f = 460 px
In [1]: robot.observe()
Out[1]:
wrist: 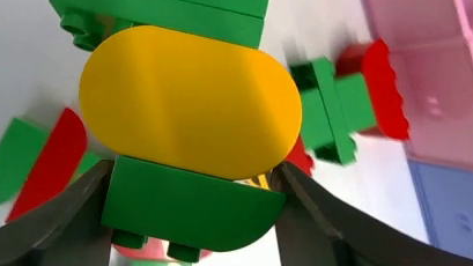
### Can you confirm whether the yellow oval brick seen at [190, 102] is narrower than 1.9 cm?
no

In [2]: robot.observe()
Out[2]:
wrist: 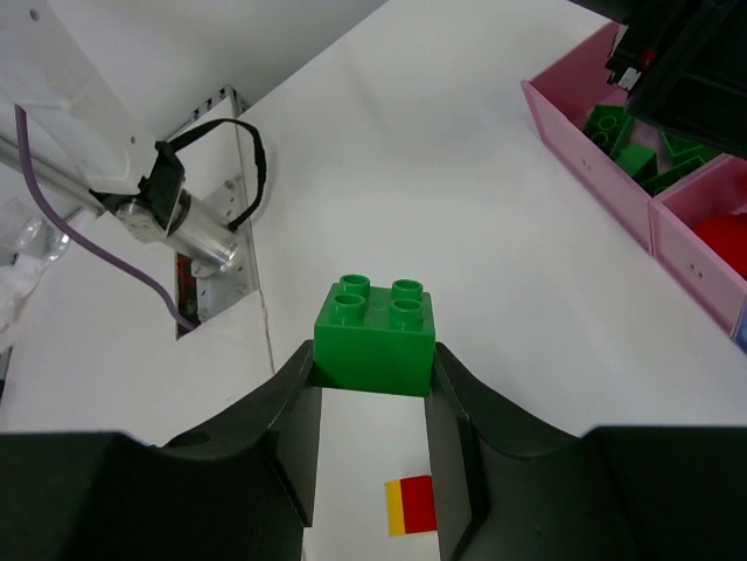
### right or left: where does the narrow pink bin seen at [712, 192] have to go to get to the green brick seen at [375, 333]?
left

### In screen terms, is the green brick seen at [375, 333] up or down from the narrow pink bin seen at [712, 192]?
down

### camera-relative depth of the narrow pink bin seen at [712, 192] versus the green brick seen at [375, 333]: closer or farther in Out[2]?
farther

